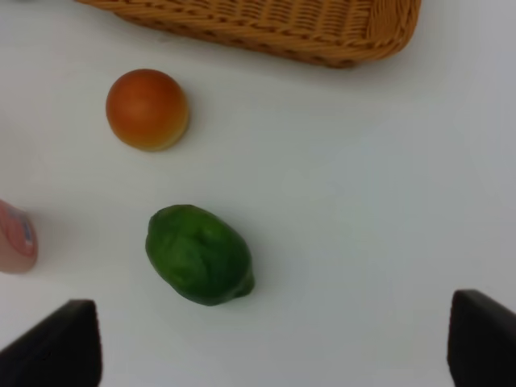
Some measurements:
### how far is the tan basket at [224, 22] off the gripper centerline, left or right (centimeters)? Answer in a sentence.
The lateral move that lines the hand up with the tan basket at [224, 22] is 2.9 centimeters to the left.

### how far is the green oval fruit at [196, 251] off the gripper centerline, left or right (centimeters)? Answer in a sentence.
The lateral move that lines the hand up with the green oval fruit at [196, 251] is 4.4 centimeters to the left.

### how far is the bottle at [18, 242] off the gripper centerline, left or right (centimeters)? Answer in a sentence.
The lateral move that lines the hand up with the bottle at [18, 242] is 17.9 centimeters to the left.

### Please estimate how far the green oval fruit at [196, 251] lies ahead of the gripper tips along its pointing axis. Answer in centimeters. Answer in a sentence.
Ignoring sideways offset, the green oval fruit at [196, 251] is ahead of the fingertips along the gripper's pointing direction by 18.4 centimeters.

